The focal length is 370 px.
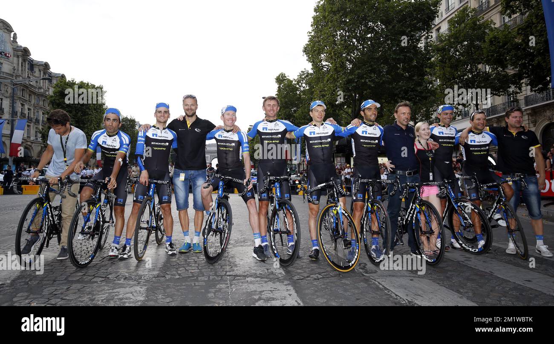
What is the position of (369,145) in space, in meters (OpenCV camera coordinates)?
(1.33, -0.37, 5.37)

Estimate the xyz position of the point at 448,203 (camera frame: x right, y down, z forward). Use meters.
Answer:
(2.75, 0.50, 5.97)

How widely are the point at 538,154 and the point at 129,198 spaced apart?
1857 centimetres

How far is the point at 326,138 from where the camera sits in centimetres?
520

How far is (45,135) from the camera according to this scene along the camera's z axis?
148 ft

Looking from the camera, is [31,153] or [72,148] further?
[31,153]

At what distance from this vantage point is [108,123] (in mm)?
5582

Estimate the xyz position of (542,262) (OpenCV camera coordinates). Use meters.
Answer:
(3.52, 1.20, 4.94)

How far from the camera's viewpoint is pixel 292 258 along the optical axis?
4586 mm

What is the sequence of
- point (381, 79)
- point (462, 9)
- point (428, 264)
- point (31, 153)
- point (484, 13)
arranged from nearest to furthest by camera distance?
point (428, 264) < point (381, 79) < point (462, 9) < point (484, 13) < point (31, 153)

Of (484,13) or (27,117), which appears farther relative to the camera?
(27,117)

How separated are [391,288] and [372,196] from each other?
176 centimetres

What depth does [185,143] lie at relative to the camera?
18.6 feet

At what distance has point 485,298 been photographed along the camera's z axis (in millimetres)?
3443

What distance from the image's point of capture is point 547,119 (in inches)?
1177

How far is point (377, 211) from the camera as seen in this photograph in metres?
4.98

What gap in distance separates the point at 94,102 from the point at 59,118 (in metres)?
41.9

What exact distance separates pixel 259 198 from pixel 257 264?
923mm

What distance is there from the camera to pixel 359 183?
17.2 ft

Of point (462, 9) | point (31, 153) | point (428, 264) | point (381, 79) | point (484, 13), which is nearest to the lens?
point (428, 264)

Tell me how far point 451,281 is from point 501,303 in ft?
2.46

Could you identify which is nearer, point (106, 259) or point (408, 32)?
point (106, 259)

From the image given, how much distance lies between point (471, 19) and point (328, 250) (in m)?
30.4
